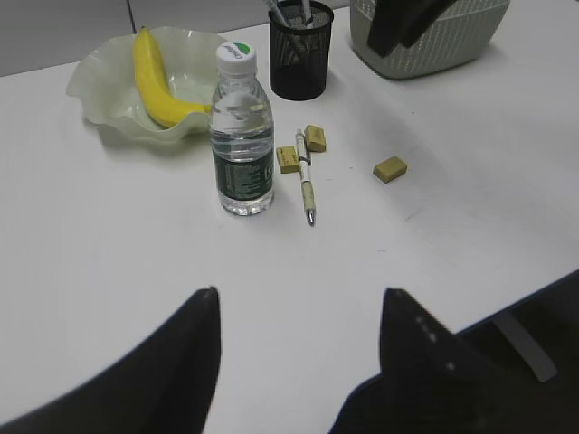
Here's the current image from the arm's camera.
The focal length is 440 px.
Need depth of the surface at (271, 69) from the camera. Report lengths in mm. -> 588 millimetres
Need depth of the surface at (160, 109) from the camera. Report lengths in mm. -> 521 millimetres
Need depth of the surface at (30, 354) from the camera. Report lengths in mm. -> 352 millimetres
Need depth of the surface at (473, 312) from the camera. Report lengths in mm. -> 389 millimetres
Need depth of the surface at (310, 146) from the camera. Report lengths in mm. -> 518 millimetres
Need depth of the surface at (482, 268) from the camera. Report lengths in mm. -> 420 millimetres
